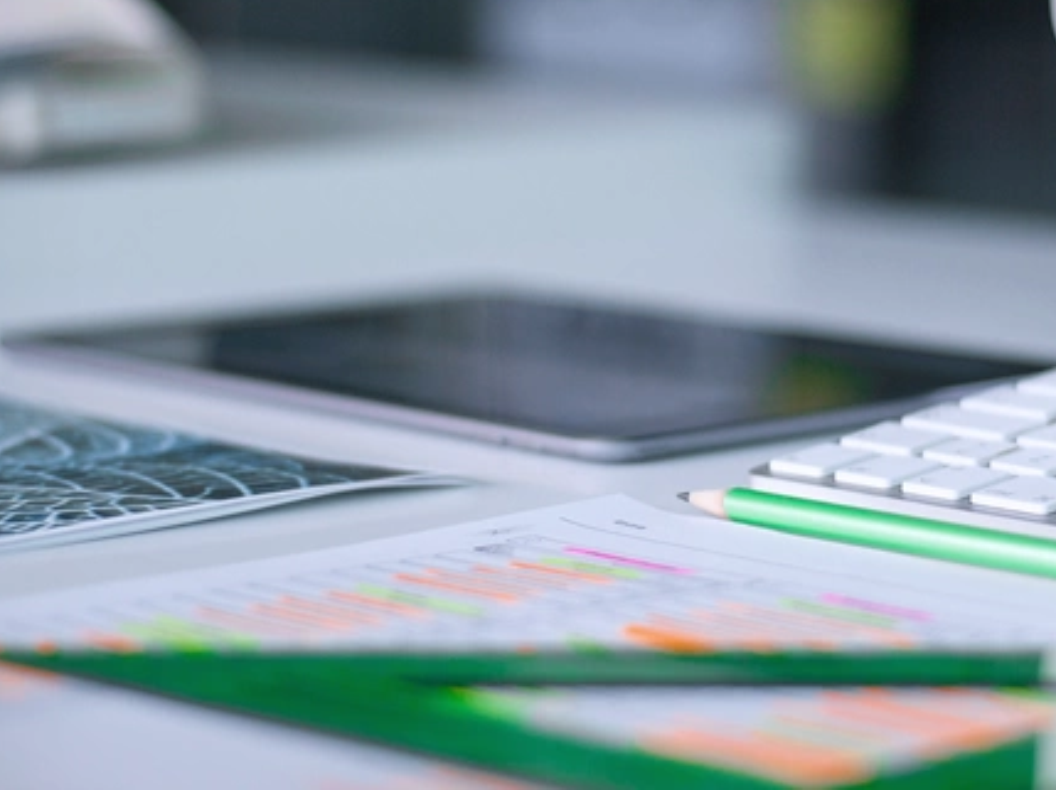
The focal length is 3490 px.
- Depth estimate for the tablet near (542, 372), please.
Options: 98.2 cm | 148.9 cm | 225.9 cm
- 98.2 cm
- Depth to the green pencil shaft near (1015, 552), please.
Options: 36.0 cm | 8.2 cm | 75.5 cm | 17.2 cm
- 75.5 cm
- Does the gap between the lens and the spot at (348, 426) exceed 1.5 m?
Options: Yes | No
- No
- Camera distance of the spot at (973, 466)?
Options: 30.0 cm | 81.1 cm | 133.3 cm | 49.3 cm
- 81.1 cm
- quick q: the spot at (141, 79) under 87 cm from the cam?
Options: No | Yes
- No
